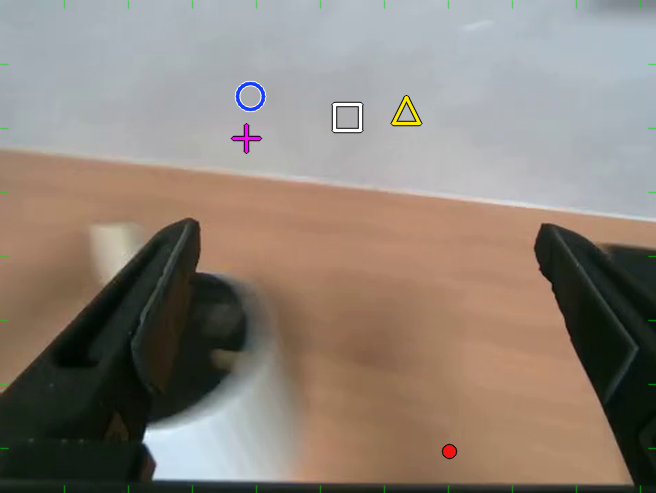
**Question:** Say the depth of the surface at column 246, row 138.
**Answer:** 80.0 centimeters

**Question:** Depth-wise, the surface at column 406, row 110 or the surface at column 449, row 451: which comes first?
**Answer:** the surface at column 449, row 451

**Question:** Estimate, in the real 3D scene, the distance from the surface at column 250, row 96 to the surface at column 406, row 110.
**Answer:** 25.8 centimeters

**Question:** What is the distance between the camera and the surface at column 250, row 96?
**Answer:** 74.1 centimeters

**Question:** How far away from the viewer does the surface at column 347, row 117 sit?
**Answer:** 71.4 centimeters

